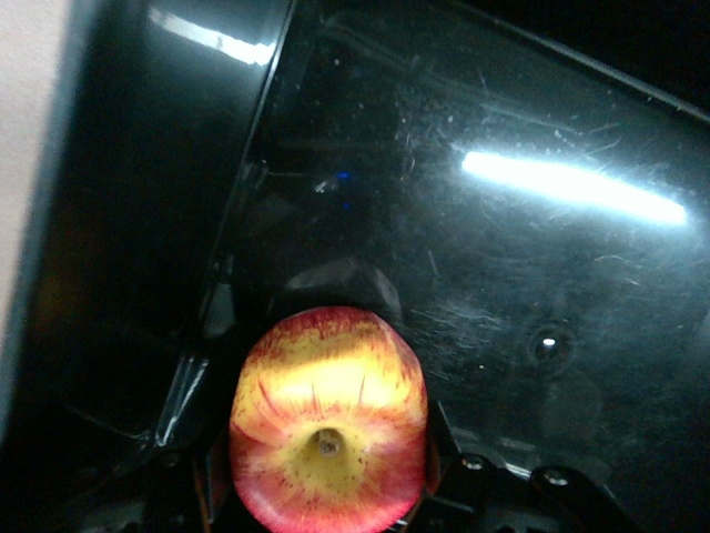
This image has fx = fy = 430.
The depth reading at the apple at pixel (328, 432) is 13.1 cm.
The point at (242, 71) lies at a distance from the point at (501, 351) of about 15.5 cm.
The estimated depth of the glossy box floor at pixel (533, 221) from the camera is 17.5 cm.
